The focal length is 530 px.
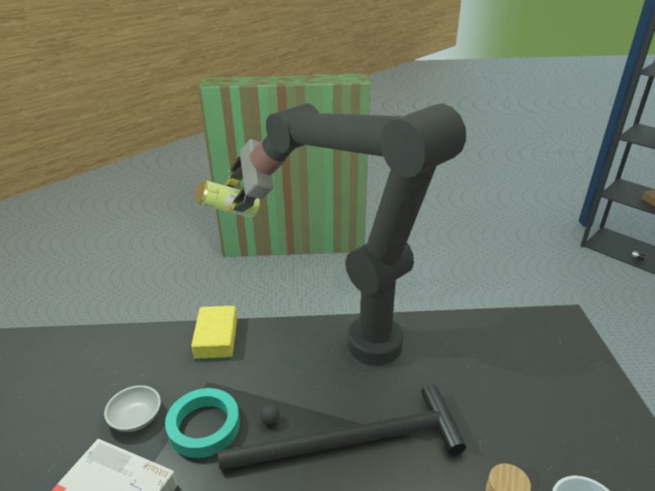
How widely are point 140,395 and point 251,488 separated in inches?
9.62

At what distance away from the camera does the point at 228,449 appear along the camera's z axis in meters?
0.745

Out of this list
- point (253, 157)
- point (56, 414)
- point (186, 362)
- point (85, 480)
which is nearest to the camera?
point (85, 480)

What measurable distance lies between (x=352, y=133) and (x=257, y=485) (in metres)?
0.506

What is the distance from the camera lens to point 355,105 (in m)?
1.986

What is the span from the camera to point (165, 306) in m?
2.078

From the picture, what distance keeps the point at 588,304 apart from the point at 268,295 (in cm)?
125.0

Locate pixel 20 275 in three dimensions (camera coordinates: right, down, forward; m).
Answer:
(-1.295, 0.126, 2.252)

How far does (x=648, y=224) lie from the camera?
8.314 feet

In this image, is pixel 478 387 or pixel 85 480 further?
pixel 478 387

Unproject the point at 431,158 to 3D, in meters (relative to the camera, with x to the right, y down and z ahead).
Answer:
(0.124, -0.104, 0.637)

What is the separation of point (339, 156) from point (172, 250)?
88.1 cm

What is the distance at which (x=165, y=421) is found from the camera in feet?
2.574

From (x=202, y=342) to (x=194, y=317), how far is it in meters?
1.169

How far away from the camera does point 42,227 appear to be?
256.1cm

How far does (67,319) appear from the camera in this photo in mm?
2021

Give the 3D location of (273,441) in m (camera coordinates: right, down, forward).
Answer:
(-0.076, 0.277, 0.754)

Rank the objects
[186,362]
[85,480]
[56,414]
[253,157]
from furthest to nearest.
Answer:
[253,157] → [186,362] → [56,414] → [85,480]

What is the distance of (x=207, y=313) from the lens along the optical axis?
0.960 meters

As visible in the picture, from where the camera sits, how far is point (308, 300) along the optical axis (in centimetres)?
209.9

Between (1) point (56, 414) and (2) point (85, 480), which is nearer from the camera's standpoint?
(2) point (85, 480)

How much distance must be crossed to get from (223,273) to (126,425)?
4.787 feet
